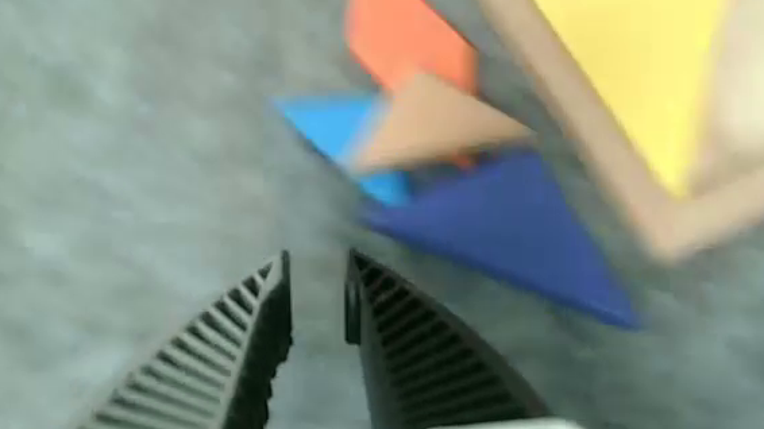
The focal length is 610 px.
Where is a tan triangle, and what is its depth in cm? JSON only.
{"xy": [432, 120], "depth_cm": 15.8}
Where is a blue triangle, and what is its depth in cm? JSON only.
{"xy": [501, 220], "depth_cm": 14.8}
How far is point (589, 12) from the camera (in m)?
0.164
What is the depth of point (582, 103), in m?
0.156
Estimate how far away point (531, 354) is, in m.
0.145
